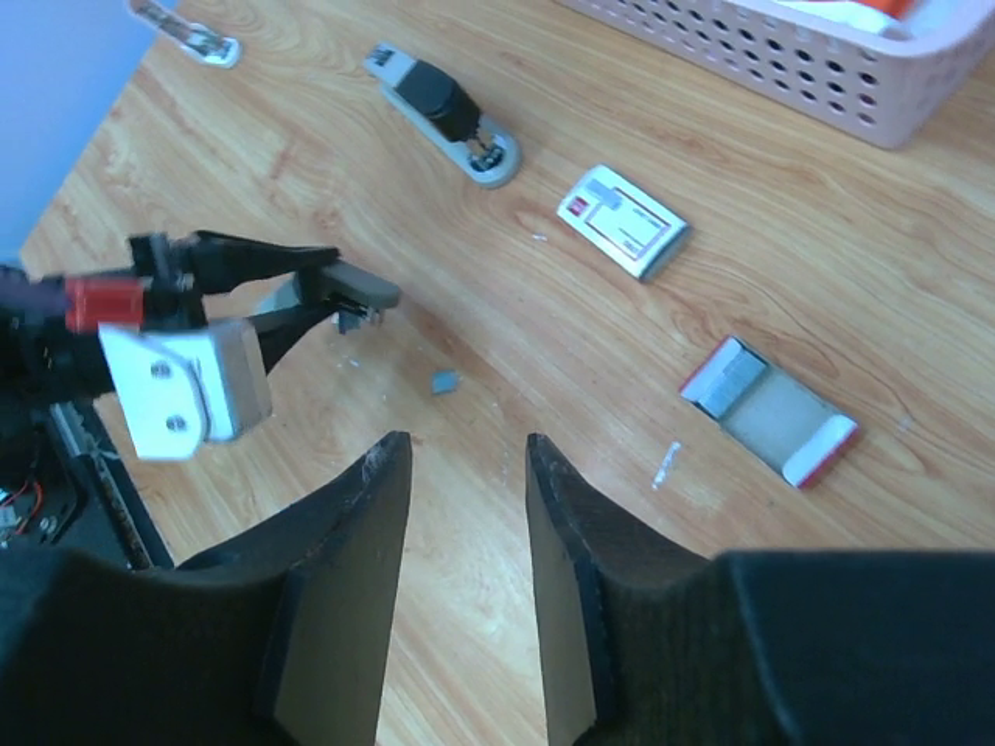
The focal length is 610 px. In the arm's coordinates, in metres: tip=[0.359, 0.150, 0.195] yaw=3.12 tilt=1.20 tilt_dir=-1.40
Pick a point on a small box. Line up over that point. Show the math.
Small box: pixel (775, 415)
Where the gripper would land: (638, 499)
Gap right in the picture ≈ 0.068 m
Gap up in the picture ≈ 0.035 m
Picture right, in the arm's axes = (cos(yaw), sin(yaw)) = (cos(3.12), sin(3.12)) = (-1.000, 0.022)
Picture up, in the arm's axes = (-sin(yaw), cos(yaw)) = (-0.022, -1.000)
Move = gap right * picture right + gap up * picture up = 0.068 * (-1.000, 0.022) + 0.035 * (-0.022, -1.000) = (-0.069, -0.034) m
New position = tip + move = (0.359, 0.150) + (-0.069, -0.034) = (0.290, 0.116) m
Distance to move = sqrt((-0.069)^2 + (-0.034)^2) = 0.077 m
Already lined up (within 0.02 m)? 0.077 >= 0.02, so no
